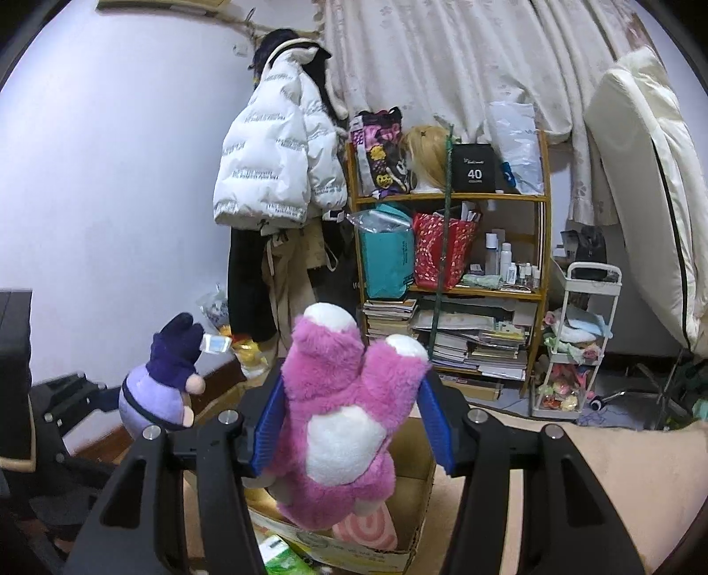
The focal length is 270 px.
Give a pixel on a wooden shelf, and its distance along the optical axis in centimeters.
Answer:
(486,293), 84.7 centimeters

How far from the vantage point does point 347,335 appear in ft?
0.328

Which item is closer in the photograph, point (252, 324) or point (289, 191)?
point (289, 191)

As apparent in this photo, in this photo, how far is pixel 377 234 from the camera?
88.3 centimetres

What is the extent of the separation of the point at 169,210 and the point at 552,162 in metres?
1.588

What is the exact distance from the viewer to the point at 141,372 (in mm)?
135

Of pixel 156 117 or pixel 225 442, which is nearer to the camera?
pixel 225 442

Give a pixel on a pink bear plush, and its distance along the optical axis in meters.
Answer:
[345, 416], 0.098 meters

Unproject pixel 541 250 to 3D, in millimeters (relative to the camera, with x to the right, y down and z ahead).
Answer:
(694, -160, 824)

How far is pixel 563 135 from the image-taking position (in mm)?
649

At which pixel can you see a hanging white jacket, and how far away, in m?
(275, 164), 0.698 m

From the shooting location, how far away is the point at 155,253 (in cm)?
88.8

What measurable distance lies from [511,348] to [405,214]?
2.066 feet

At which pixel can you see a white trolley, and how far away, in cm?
(575,336), 61.6 cm

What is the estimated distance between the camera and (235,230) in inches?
37.34

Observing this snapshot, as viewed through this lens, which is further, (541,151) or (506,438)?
(541,151)

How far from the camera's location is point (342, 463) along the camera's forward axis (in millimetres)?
92

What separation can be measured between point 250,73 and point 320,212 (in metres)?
1.020

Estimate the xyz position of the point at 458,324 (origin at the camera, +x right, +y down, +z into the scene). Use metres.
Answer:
(0.387, 0.116, 0.950)

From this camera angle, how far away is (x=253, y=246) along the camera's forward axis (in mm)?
945

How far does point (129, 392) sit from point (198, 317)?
3.578 ft
